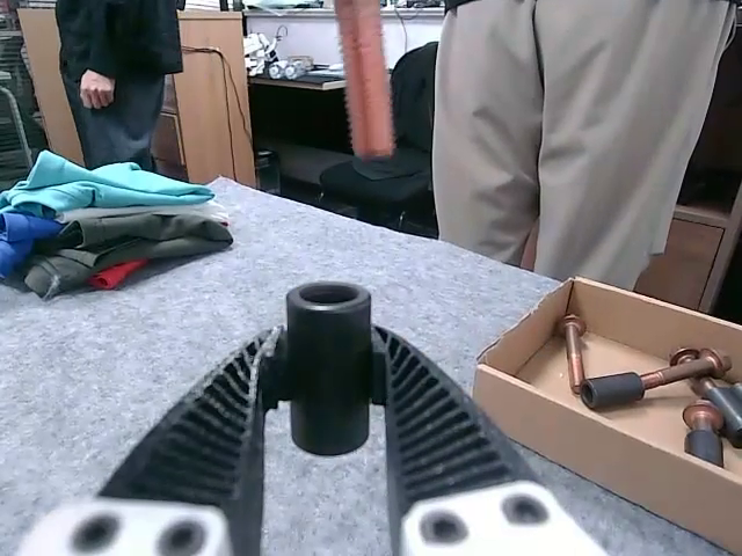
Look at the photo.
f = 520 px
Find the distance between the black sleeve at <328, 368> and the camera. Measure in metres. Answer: 0.124 metres
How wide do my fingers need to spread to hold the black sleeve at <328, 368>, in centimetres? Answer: 2.1 centimetres
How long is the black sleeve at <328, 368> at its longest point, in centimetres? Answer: 4.4 centimetres
